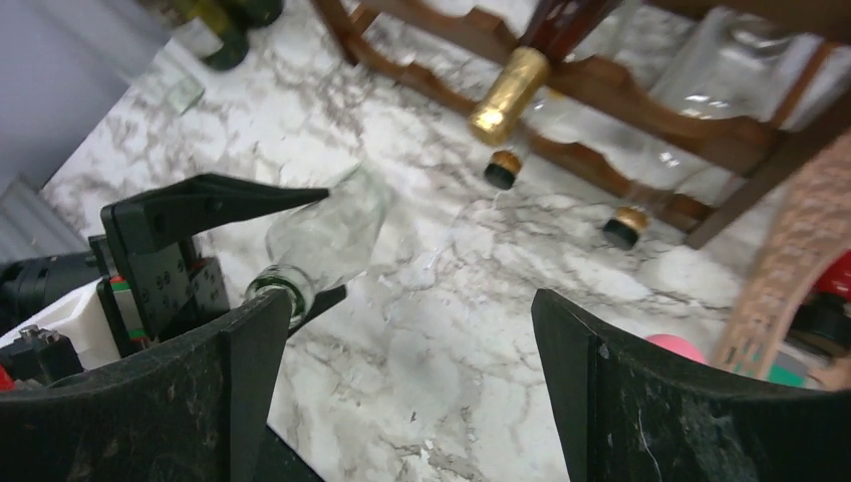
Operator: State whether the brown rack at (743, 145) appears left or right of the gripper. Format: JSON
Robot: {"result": "right"}
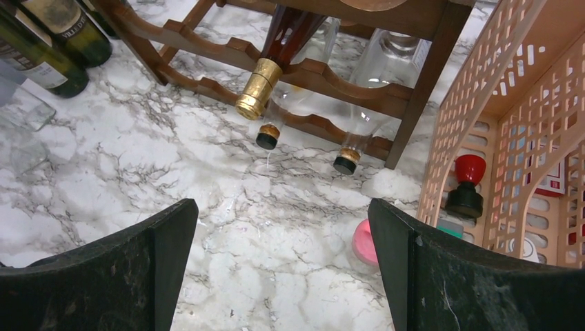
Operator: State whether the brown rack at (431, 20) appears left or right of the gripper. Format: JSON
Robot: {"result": "right"}
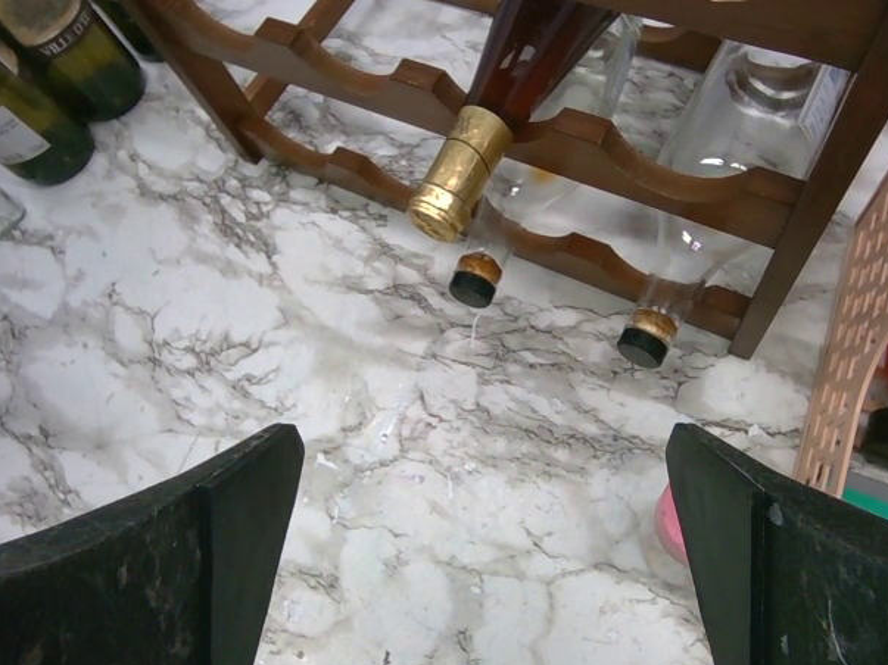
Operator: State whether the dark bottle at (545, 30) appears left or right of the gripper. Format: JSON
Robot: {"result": "right"}
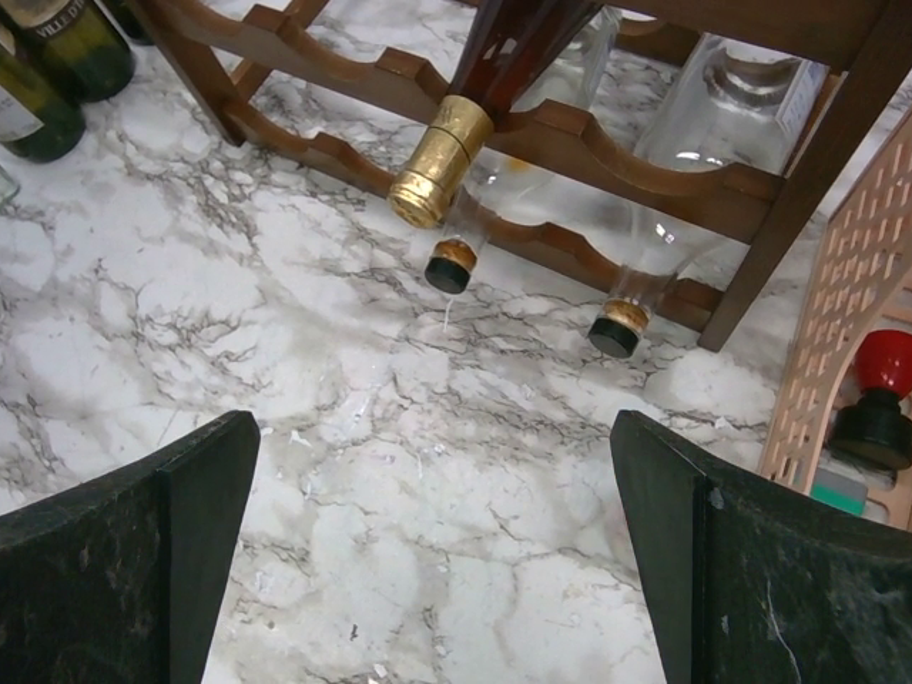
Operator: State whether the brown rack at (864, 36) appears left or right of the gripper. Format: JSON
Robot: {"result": "right"}
